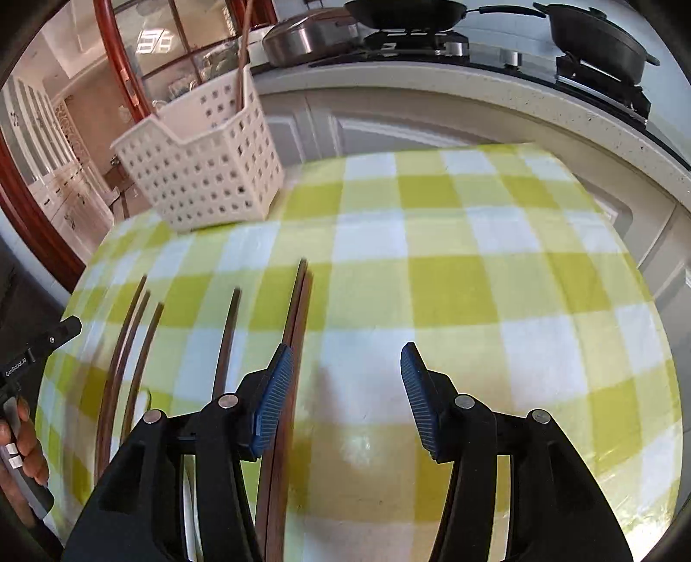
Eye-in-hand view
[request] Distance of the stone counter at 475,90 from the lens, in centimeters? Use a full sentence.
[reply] The depth of the stone counter at 475,90 is 25.5 centimeters.
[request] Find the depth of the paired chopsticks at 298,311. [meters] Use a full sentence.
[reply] The estimated depth of the paired chopsticks at 298,311 from the camera is 0.181 meters.
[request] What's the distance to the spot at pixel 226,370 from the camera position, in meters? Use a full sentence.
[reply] Seen from the camera, the spot at pixel 226,370 lies at a depth of 0.163 meters.
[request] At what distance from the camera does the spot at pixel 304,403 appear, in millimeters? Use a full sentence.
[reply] The spot at pixel 304,403 is at a depth of 143 millimeters.
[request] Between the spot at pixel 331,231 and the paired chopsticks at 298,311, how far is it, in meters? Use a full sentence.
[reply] The distance of the paired chopsticks at 298,311 from the spot at pixel 331,231 is about 0.080 meters.
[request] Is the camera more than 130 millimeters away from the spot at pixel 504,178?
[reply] yes
